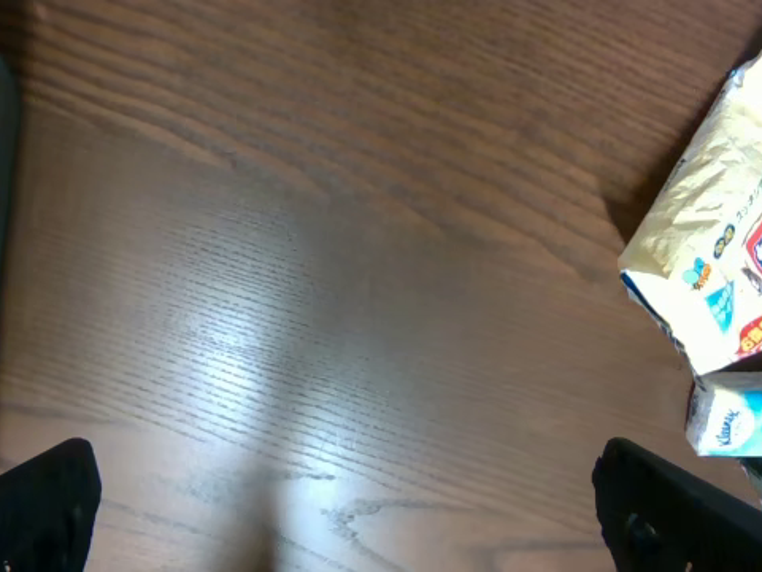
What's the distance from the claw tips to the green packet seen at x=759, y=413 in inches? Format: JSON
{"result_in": 13.9}
